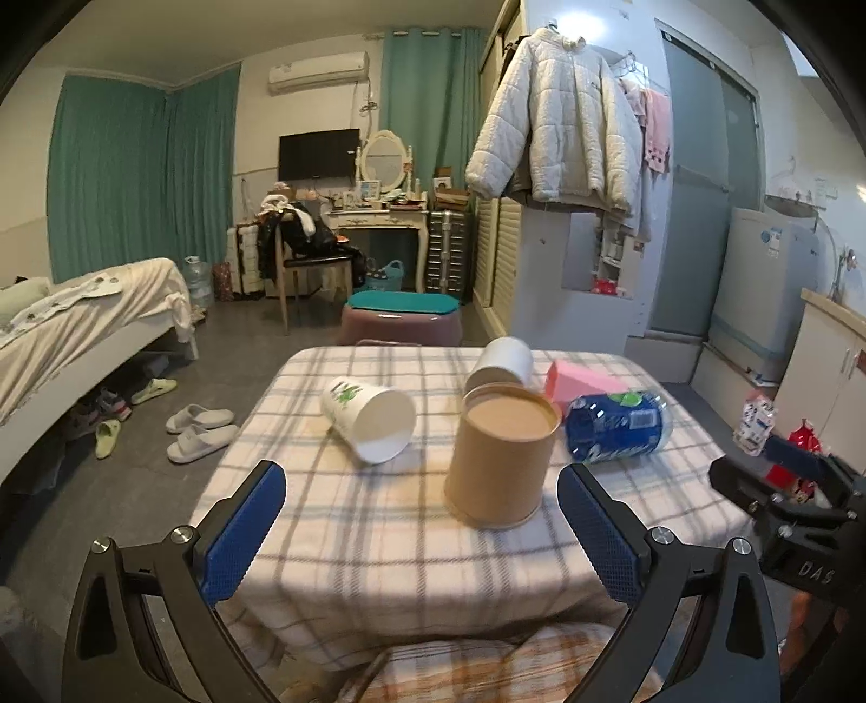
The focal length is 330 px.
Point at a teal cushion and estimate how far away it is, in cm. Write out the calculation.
Position in the image: (383, 301)
Edges: (349, 299), (458, 305)
Apparent size = √((458 − 349)² + (305 − 299)²) = 109 px
True size ≈ 31.0 cm
Depth = focal length × true size / apparent size = 330 × 31.0 / 109 = 93.9 cm
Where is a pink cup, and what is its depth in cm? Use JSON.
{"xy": [569, 382], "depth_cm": 34.1}
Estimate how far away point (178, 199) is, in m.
2.459
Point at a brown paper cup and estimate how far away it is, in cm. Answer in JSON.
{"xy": [506, 433], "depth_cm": 21.1}
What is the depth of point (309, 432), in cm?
33.4
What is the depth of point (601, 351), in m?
1.410
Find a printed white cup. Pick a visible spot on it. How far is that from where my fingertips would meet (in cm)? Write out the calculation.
Where the fingertips would meet: at (419, 457), depth ≈ 13.1 cm
Printed white cup: at (374, 418), depth ≈ 28.4 cm
Forward = object depth − fingertip depth = 28.4 − 13.1 = 15.3 cm
Right of the fingertips ≈ -4.0 cm
Down from the fingertips ≈ 0.7 cm
Distance = √(forward² + right² + down²) = √(15.3² + (-4.0)² + 0.7²) = 15.8 cm
